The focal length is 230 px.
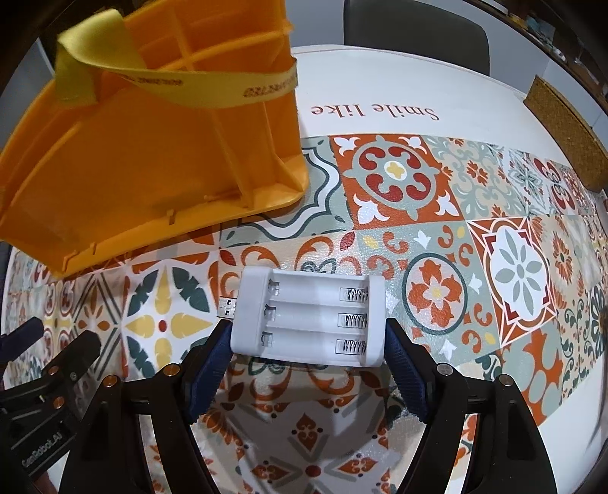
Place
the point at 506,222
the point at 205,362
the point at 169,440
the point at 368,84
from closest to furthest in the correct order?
the point at 169,440 → the point at 205,362 → the point at 506,222 → the point at 368,84

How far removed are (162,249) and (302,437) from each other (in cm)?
16.3

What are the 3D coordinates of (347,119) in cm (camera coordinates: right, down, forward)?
(3.9, -14.0, 19.8)

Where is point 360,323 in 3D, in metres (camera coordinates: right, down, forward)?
(0.026, 0.030, 0.111)

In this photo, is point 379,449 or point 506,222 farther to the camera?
point 506,222

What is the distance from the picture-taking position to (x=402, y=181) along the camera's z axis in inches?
6.55

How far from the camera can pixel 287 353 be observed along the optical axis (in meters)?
0.109

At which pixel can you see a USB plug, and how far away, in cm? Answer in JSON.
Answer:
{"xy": [227, 307], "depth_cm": 12.9}

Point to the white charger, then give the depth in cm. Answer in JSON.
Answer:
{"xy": [306, 317], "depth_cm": 11.5}

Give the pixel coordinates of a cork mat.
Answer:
(562, 133)

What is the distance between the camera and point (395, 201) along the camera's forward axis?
160 millimetres

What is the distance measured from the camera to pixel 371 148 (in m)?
0.181

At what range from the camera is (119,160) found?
83mm

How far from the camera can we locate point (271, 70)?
0.228ft

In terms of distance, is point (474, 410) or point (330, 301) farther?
point (330, 301)

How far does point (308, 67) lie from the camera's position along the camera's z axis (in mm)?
255

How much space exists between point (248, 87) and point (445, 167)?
18.0 centimetres

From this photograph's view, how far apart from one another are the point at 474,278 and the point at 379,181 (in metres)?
0.102

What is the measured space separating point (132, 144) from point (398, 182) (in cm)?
17.8

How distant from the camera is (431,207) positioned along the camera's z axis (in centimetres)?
15.7
